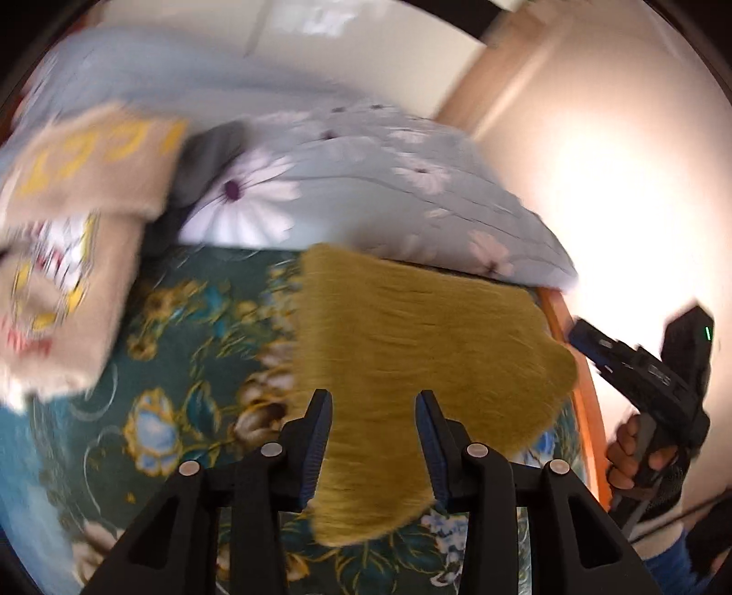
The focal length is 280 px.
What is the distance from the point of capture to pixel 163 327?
0.816ft

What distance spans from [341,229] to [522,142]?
1.67 meters

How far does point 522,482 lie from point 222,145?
45.0cm

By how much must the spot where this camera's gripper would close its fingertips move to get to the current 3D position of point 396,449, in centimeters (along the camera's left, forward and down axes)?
(-1.8, 4.1, 5.1)

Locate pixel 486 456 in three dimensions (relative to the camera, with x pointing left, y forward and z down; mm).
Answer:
(-35, 73, 42)

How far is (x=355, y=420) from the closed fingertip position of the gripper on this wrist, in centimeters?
5.3

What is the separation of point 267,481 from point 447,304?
0.23m

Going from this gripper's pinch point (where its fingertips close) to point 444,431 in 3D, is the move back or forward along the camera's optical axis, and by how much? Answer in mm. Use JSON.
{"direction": "back", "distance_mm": 42}

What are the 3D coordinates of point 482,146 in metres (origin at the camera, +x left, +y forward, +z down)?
(-0.801, 1.587, -1.228)

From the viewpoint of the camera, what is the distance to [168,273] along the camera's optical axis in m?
0.28

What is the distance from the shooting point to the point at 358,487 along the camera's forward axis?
0.485 feet

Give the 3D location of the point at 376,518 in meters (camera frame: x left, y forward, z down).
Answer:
(-0.004, 0.141, 0.123)

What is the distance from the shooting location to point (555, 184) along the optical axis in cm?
113.4

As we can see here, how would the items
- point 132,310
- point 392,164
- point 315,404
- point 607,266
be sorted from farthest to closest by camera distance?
point 607,266 > point 392,164 > point 132,310 > point 315,404

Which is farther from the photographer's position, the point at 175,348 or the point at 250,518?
the point at 175,348

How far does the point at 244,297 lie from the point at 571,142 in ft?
5.43

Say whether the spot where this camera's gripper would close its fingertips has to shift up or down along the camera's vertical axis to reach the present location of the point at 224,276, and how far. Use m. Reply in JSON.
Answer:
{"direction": "up", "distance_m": 0.089}

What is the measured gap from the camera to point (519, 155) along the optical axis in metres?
1.33

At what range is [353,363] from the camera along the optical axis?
0.20 meters

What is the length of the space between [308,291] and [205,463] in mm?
192

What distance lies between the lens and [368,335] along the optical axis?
8.42 inches

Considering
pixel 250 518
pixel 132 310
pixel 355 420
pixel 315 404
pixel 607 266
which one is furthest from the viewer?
pixel 607 266

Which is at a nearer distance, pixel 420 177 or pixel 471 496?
pixel 471 496

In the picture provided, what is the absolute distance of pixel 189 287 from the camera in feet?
0.93

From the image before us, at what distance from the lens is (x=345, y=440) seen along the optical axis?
163 millimetres

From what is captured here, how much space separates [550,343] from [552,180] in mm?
1416

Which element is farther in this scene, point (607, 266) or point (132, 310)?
point (607, 266)
